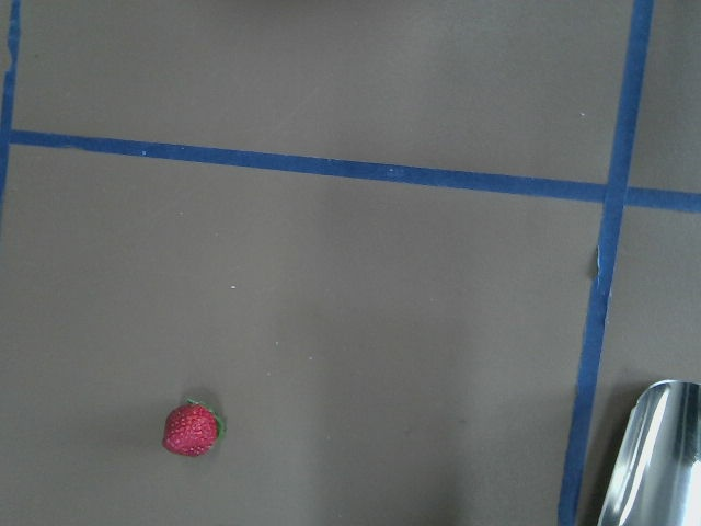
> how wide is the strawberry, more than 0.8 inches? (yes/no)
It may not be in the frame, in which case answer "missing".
yes
